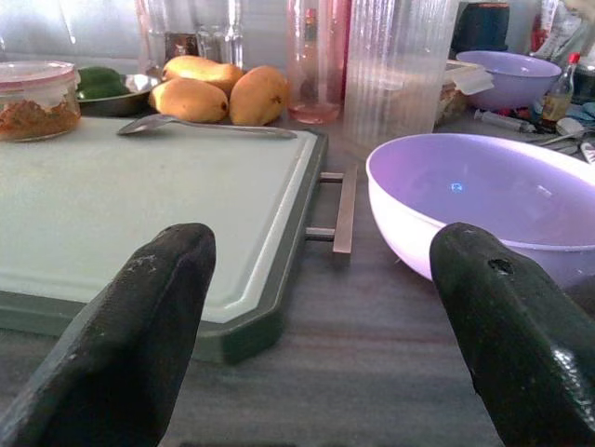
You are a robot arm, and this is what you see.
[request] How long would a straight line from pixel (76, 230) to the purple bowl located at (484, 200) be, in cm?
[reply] ~26.7 centimeters
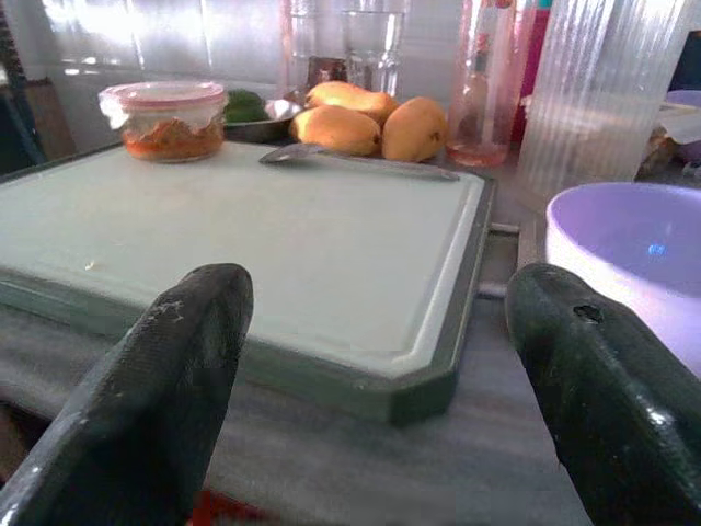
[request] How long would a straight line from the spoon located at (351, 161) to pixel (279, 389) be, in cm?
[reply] ~27.0 centimeters
